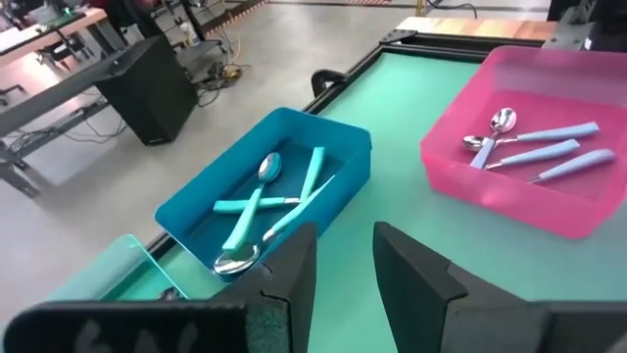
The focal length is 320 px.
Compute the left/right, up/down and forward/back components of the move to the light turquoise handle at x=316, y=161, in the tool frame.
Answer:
left by 1.0 cm, down by 8.2 cm, forward by 36.2 cm
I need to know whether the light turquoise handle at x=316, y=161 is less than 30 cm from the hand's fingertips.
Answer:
no
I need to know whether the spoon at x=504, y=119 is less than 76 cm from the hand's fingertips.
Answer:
yes
